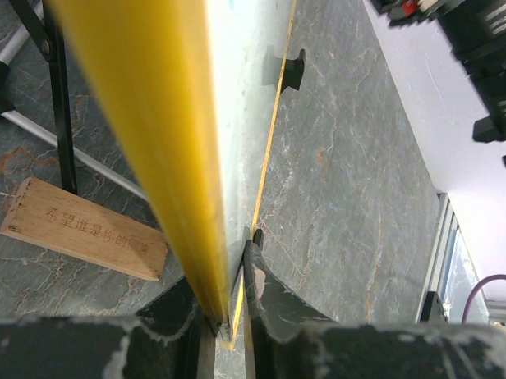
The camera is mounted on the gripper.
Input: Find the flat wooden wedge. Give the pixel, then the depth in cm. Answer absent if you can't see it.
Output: 85,231, 16 centimeters
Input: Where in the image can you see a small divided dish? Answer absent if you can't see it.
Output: absent
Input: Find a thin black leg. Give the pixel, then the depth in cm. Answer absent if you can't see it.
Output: 58,98, 17 centimeters
